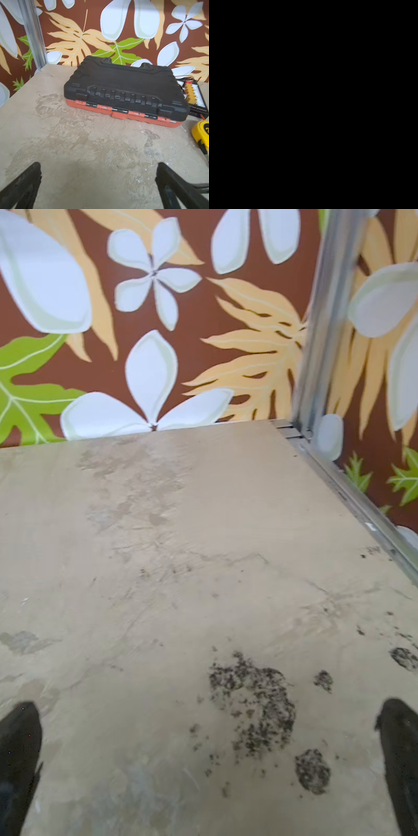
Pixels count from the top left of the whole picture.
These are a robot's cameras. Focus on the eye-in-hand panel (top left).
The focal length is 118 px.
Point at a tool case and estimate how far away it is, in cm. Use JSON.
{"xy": [125, 92], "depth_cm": 24.6}
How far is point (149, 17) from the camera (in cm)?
36.0
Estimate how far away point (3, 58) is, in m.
0.331
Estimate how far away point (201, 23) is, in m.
0.349
